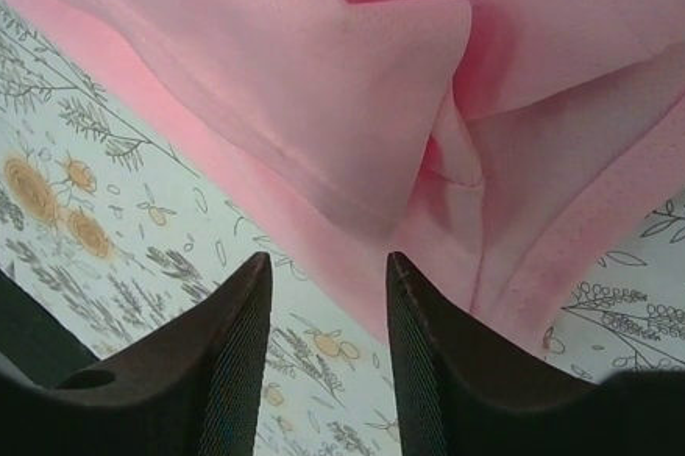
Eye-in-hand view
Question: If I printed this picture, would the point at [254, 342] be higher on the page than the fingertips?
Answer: No.

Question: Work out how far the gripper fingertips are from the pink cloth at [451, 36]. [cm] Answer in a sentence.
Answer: The gap is 6.1 cm.

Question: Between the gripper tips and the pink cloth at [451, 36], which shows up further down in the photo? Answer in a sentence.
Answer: The gripper tips are further down in the photo.

